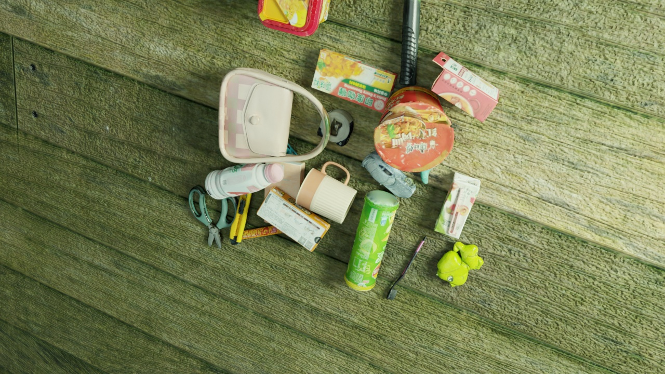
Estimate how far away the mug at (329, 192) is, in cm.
100.4
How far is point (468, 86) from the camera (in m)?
0.800
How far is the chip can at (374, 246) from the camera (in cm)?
101.3
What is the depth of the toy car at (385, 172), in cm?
95.7
